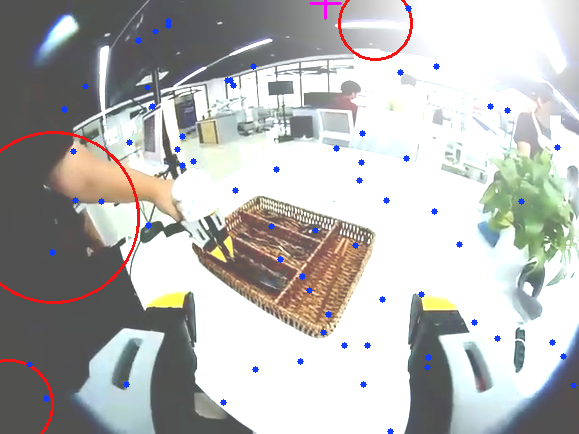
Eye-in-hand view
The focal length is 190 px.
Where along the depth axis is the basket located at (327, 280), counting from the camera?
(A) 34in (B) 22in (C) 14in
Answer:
C
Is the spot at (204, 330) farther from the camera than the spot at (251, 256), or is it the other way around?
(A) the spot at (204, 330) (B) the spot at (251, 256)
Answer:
B
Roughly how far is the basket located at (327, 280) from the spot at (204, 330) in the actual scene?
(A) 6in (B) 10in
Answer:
B
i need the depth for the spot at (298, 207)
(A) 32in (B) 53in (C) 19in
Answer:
C
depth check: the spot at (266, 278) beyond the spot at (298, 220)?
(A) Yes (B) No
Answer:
B
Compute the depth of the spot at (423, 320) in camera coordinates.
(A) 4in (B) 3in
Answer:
B
